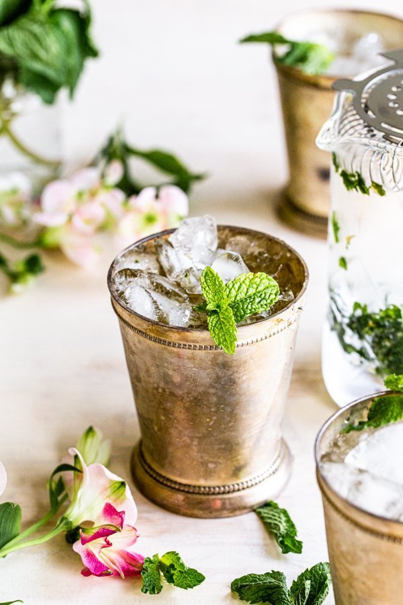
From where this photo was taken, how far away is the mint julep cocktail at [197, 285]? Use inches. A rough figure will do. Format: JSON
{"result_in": 22}

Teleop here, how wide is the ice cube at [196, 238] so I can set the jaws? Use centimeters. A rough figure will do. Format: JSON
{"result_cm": 2}

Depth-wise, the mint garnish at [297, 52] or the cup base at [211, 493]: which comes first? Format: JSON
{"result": "cup base"}

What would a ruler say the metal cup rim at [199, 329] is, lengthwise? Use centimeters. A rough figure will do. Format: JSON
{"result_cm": 8}

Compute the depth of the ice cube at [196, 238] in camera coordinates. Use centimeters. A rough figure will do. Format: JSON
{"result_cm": 58}

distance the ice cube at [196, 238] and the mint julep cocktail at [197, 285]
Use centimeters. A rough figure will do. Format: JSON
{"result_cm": 2}

